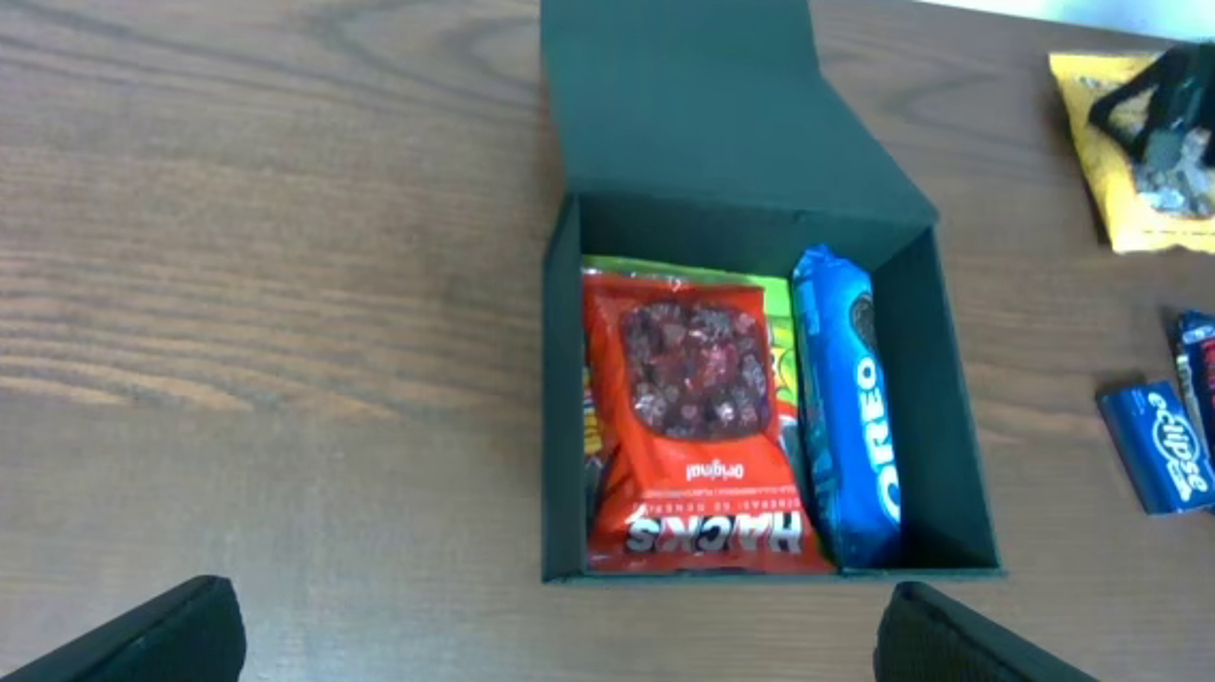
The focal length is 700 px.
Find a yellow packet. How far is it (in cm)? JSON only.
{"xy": [1164, 206], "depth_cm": 47.2}
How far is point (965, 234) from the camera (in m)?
0.47
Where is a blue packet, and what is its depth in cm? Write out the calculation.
Position in the image: (856, 488)
Opposite edges: (803, 411), (883, 404)
Size in pixels = √((883 - 803)² + (411 - 404)²) = 80 px
Real size ≈ 4.1 cm
Distance = focal length · real size / size in pixels = 700 · 4.1 / 80 = 35.9 cm
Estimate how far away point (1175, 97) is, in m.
0.39
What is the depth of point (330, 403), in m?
0.36
